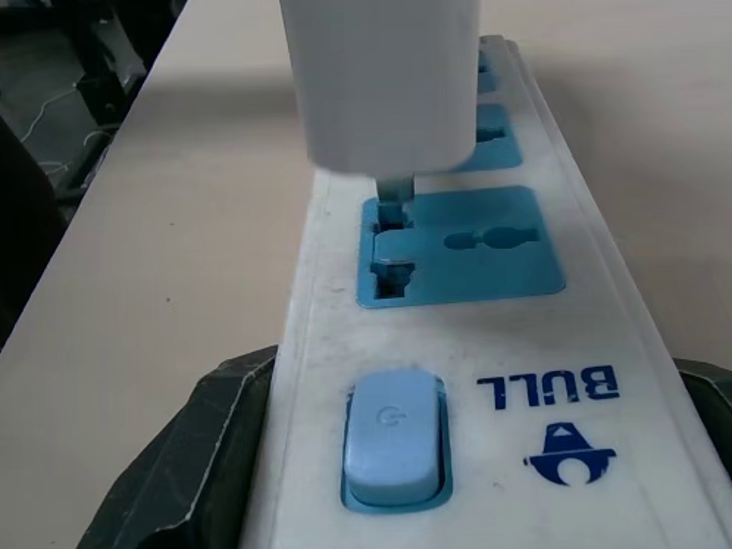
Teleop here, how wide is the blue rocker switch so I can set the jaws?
1.1 cm.
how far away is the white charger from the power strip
3.6 cm.
